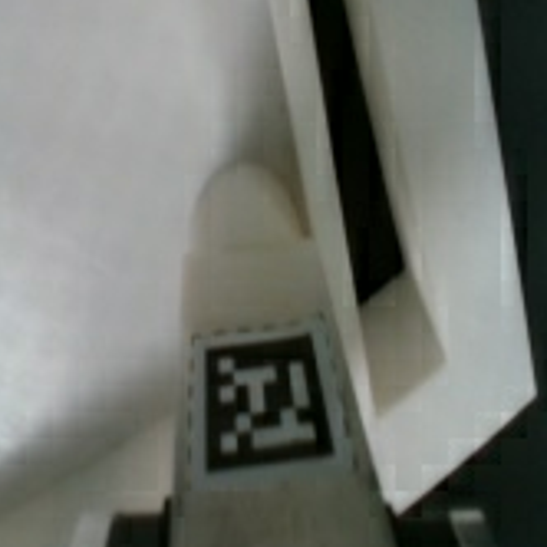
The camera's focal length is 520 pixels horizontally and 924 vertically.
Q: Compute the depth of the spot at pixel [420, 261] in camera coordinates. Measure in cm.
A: 12.7 centimetres
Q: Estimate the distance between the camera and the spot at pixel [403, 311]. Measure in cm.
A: 14.1 centimetres
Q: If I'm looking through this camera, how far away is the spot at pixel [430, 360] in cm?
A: 13.5 centimetres
